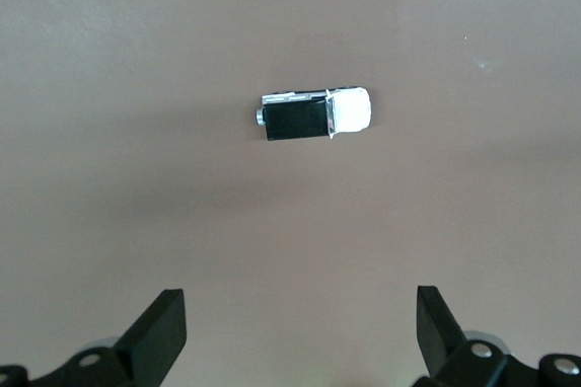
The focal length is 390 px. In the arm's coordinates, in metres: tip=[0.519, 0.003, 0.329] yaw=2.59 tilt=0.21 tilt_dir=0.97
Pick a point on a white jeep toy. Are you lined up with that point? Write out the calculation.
White jeep toy: at (311, 115)
Going straight down, the gripper lands at: (320, 127)
Error right in the picture ≈ -0.009 m
Error up in the picture ≈ 0.013 m
Picture right, in the arm's axes = (cos(yaw), sin(yaw)) = (cos(2.59), sin(2.59)) = (-0.852, 0.524)
Picture up, in the arm's axes = (-sin(yaw), cos(yaw)) = (-0.524, -0.852)
Move = error right · picture right + error up · picture up = -0.009 · (-0.852, 0.524) + 0.013 · (-0.524, -0.852) = (0.001, -0.016) m
New position = tip + move = (0.519, 0.003) + (0.001, -0.016) = (0.520, -0.013) m
Distance to move = √(0.001² + (-0.016)²) = 0.016 m
Lined up (within 0.02 m)? 0.016 < 0.02, so yes
